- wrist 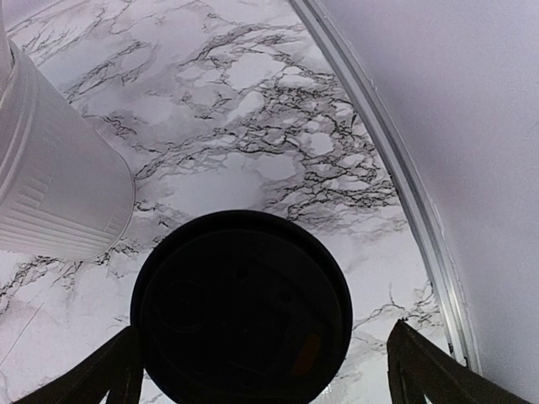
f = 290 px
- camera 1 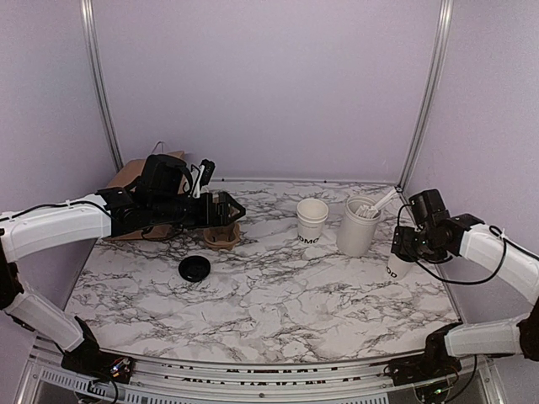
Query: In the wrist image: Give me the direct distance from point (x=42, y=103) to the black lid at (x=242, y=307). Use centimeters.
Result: 12.8 centimetres.
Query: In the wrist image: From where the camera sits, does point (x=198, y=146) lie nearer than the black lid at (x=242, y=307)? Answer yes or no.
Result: No.
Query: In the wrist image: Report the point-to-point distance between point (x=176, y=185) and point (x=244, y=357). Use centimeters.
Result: 16.3 centimetres.
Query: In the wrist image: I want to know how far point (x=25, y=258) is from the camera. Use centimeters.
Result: 20.4 centimetres.
